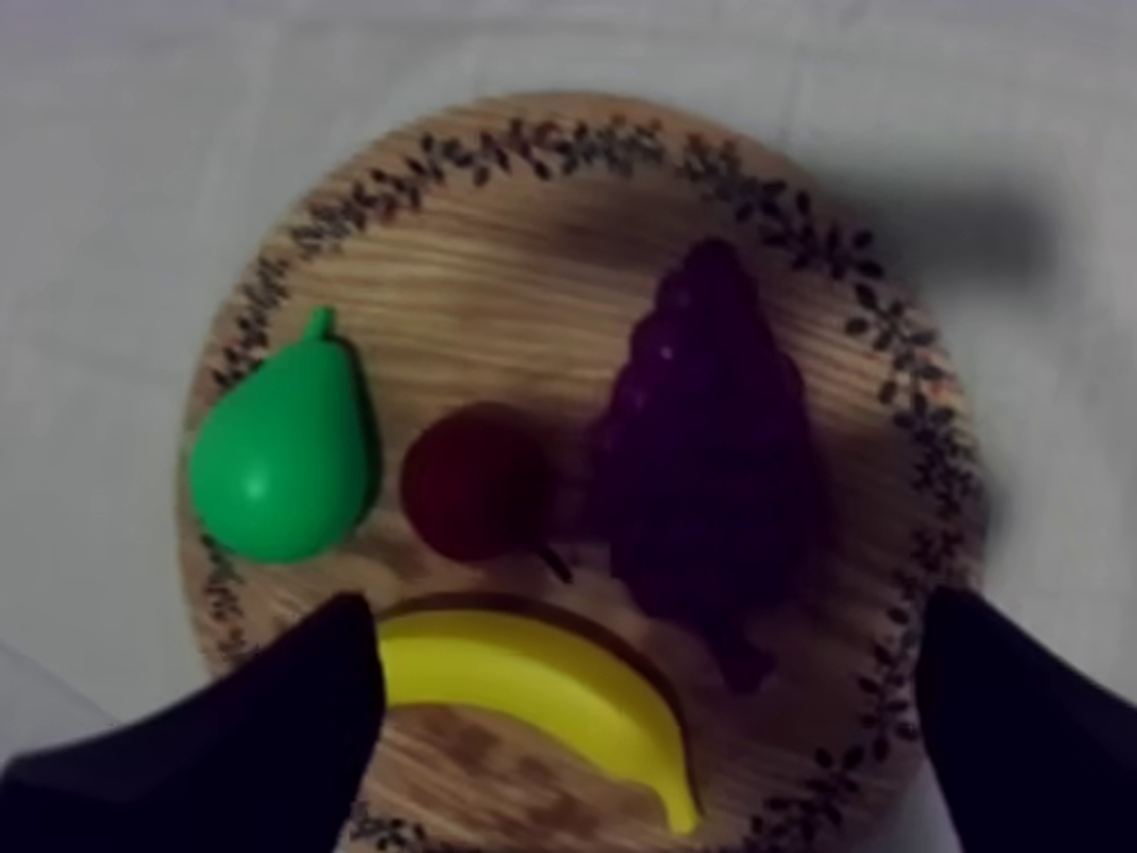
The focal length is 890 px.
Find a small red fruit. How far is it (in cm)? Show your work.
Pixel: (477, 482)
Edge pixels: (466, 407), (487, 558)
Apparent size = √((487 − 466)² + (558 − 407)²) = 152 px
True size ≈ 4.8 cm
Distance from the camera = focal length × true size / apparent size = 890 × 4.8 / 152 = 28.1 cm
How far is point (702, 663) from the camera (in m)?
0.286
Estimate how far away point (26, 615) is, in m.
0.363
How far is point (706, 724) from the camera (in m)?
0.284
